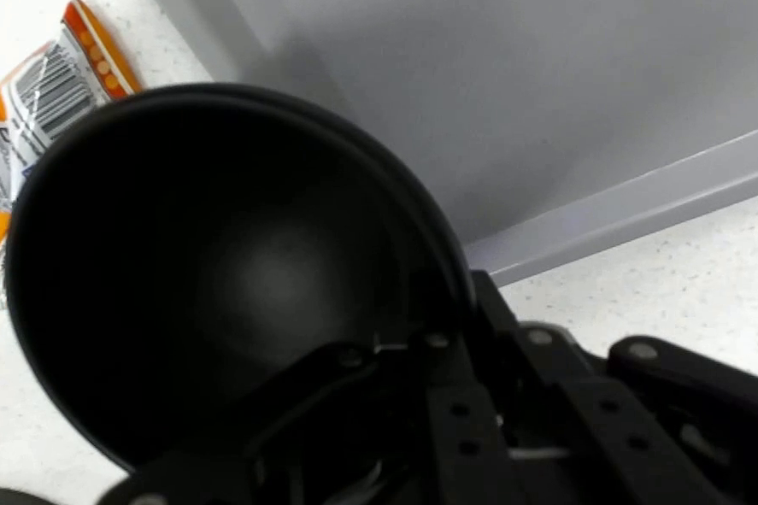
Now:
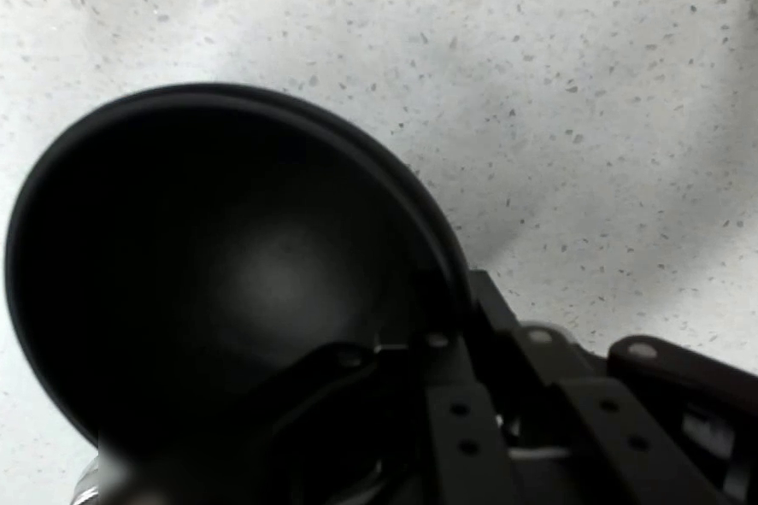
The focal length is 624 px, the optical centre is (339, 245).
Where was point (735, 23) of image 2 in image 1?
hidden
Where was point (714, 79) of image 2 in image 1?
hidden
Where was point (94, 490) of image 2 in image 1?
out of view
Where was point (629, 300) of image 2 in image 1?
hidden
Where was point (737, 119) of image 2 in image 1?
hidden
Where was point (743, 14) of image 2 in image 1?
hidden
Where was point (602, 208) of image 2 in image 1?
hidden
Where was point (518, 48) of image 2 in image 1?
hidden
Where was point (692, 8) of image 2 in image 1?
hidden
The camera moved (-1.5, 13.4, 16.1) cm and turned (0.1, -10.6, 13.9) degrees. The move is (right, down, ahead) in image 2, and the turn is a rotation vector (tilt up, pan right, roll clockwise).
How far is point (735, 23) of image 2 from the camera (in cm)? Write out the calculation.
Match in image 1: hidden, so can't triangulate
Depth by eye ≈ 19.7 cm
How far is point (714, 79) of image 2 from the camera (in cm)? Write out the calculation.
Match in image 1: hidden, so can't triangulate
Depth by eye ≈ 20.9 cm
